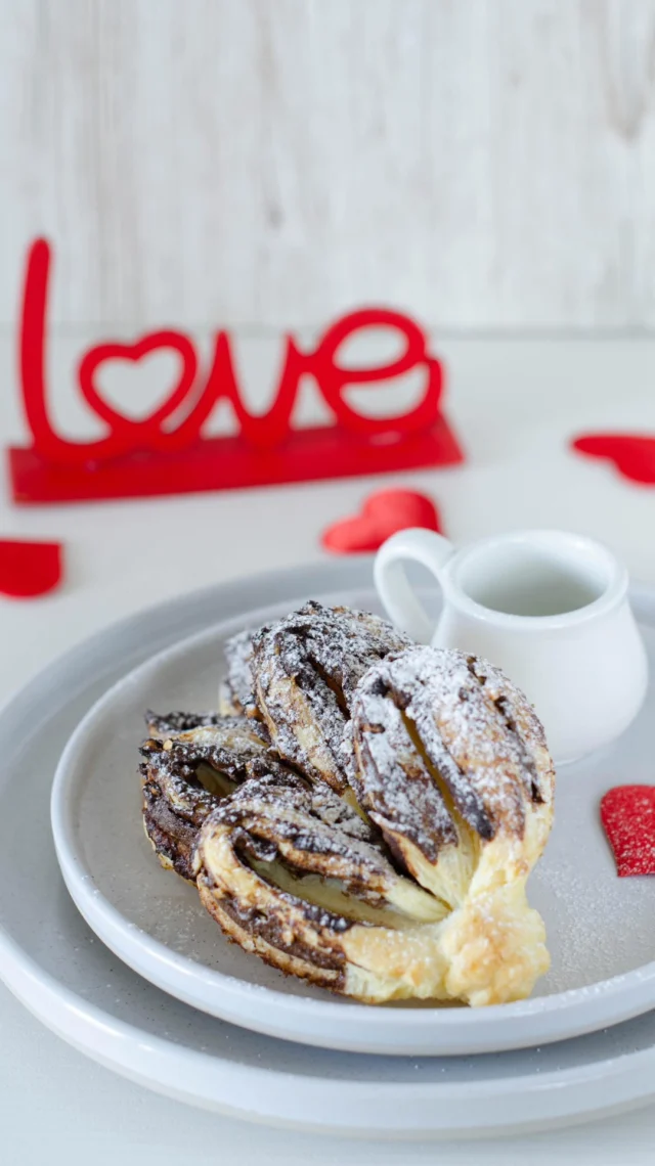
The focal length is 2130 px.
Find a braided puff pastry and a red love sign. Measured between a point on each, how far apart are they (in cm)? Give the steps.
Braided puff pastry: at (432, 831), depth ≈ 59.8 cm
Red love sign: at (195, 404), depth ≈ 89.0 cm
Offset in the image plane ≈ 16.7 cm
Depth offset = 89.0 - 59.8 = 29.2 cm
Straight-line distance = √(offset in the image plane² + depth offset²) = √(16.7² + 29.2²) = 33.6 cm
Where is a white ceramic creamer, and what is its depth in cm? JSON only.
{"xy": [531, 623], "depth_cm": 66.7}
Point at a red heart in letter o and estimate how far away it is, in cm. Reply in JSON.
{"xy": [134, 353], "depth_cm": 86.6}
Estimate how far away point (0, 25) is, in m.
0.959
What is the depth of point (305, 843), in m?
0.600
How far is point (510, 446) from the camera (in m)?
0.916
